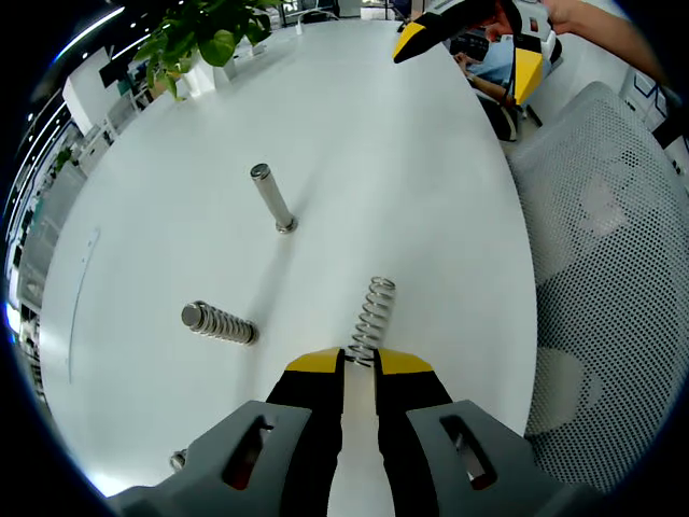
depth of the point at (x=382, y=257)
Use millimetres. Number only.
150
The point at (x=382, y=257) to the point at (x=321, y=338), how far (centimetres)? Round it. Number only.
6
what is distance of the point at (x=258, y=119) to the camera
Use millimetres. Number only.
246
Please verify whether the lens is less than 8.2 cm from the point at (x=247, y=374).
No.
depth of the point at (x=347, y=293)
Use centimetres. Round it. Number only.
14
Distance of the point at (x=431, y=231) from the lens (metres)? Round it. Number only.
0.16
